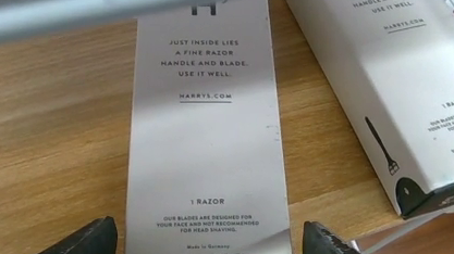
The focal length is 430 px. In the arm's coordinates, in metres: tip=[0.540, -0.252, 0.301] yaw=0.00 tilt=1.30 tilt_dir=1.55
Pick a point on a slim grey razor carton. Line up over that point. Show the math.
Slim grey razor carton: pixel (208, 136)
Where the gripper would land: (207, 230)
Error right in the picture ≈ -0.001 m
Error up in the picture ≈ 0.033 m
Picture right, in the arm's axes = (cos(yaw), sin(yaw)) = (cos(0.00), sin(0.00)) = (1.000, 0.000)
Picture up, in the arm's axes = (-sin(yaw), cos(yaw)) = (0.000, 1.000)
Move = error right × picture right + error up × picture up = -0.001 × (1.000, 0.000) + 0.033 × (0.000, 1.000) = (-0.001, 0.033) m
Goal = tip + move = (0.540, -0.252) + (-0.001, 0.033) = (0.539, -0.219) m
Distance to move = √((-0.001)² + 0.033²) = 0.033 m
Lined up to begin with (within 0.02 m)? 0.033 ≥ 0.02, so no
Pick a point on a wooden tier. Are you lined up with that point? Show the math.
Wooden tier: pixel (7, 147)
Where the gripper would land: (207, 230)
Error right in the picture ≈ -0.089 m
Error up in the picture ≈ 0.045 m
Picture right, in the arm's axes = (cos(yaw), sin(yaw)) = (cos(0.00), sin(0.00)) = (1.000, 0.000)
Picture up, in the arm's axes = (-sin(yaw), cos(yaw)) = (0.000, 1.000)
Move = error right × picture right + error up × picture up = -0.089 × (1.000, 0.000) + 0.045 × (0.000, 1.000) = (-0.089, 0.045) m
Goal = tip + move = (0.540, -0.252) + (-0.089, 0.045) = (0.451, -0.207) m
Distance to move = √((-0.089)² + 0.045²) = 0.100 m
Lined up (within 0.02 m)? 0.100 ≥ 0.02, so no
